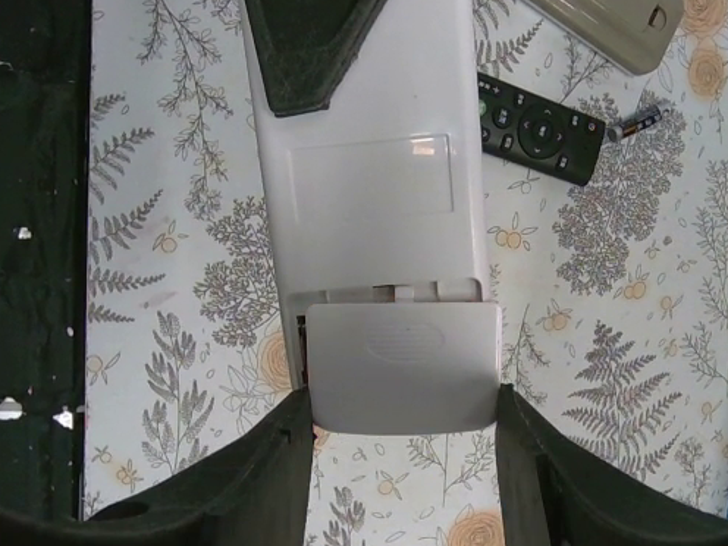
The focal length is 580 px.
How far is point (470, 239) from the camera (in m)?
0.139
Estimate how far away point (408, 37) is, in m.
0.129
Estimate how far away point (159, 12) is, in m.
0.276
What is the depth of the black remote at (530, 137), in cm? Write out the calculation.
True span ≈ 3.8 cm
Edge pixels: (521, 163), (544, 98)
Apparent span = √((544 − 521)² + (163 − 98)²) = 69 px
Depth = focal length × true span ÷ apparent span = 580 × 3.8 ÷ 69 = 31.9 cm
